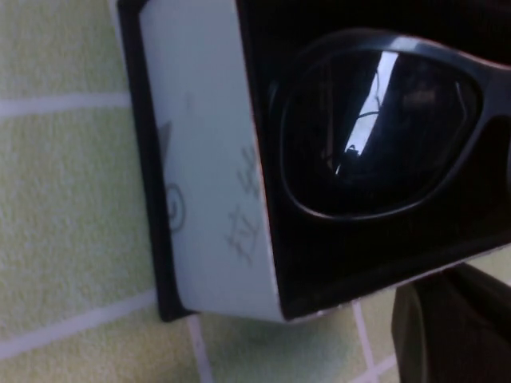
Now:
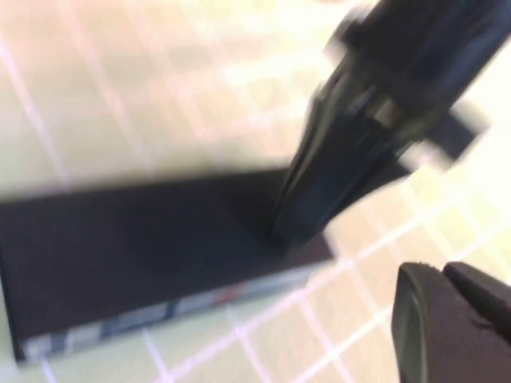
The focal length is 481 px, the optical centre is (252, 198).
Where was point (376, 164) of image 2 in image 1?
moved
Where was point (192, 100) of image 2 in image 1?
out of view
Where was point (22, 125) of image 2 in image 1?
out of view
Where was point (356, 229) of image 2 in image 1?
out of view
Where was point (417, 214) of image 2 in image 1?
out of view
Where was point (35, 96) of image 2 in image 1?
out of view
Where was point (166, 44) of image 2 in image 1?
out of view
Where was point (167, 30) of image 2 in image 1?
out of view
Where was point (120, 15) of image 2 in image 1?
out of view
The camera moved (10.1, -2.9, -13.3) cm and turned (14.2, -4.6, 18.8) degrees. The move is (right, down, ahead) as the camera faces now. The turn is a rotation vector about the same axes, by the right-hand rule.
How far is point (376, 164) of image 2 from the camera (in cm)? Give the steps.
In image 1: it moved, so can't triangulate
Depth by eye ≈ 21.7 cm
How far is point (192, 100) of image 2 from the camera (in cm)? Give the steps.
In image 1: out of view, so can't triangulate
Depth by eye ≈ 34.6 cm
